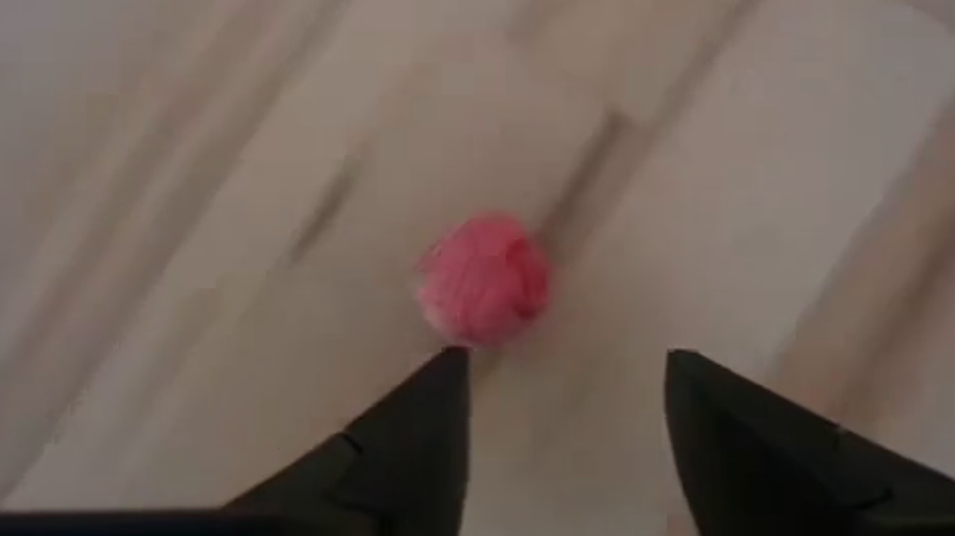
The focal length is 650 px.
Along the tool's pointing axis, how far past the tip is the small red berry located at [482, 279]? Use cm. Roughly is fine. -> ~2 cm.
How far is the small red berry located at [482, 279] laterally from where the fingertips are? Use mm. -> Left: 15 mm.
